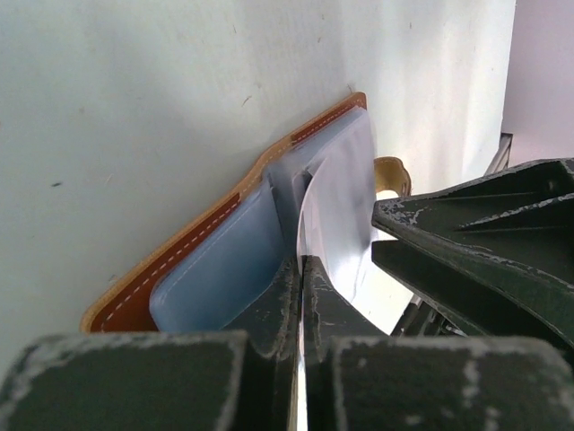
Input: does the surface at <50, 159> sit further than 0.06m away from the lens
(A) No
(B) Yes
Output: B
